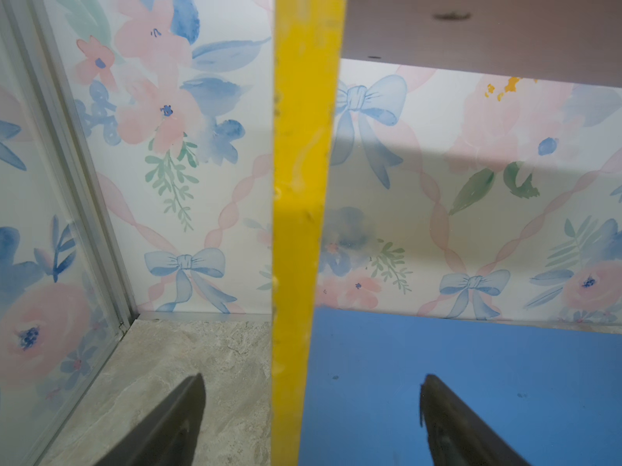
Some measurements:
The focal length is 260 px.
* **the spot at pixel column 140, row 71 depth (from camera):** 35.1 centimeters
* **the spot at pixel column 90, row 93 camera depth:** 35.8 centimeters
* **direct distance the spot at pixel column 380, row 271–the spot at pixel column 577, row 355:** 28.0 centimeters
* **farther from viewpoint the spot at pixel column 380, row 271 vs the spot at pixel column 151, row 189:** the spot at pixel column 380, row 271
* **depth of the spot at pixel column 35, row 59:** 31.9 centimeters
